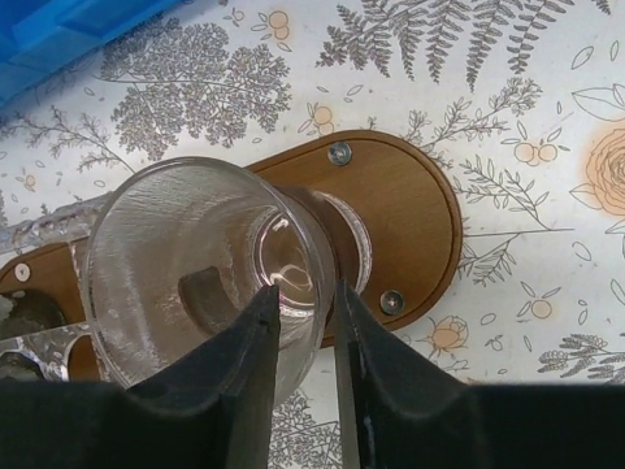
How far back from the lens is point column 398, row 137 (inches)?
10.4 inches
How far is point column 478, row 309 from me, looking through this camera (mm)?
259 millimetres
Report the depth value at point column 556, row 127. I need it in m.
0.242 metres
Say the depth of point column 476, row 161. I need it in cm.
25.4 centimetres
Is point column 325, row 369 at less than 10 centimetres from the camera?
No
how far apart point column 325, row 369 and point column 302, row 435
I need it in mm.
43 millimetres
